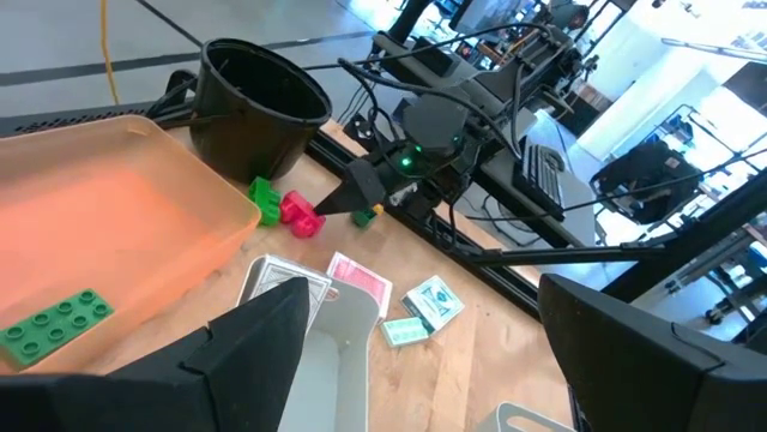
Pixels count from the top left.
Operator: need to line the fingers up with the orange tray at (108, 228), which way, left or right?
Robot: Left.
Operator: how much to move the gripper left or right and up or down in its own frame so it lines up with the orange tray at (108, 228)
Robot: 0.291 m to the left, 0.085 m down.
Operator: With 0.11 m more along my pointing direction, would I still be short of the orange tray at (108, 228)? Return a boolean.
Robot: True
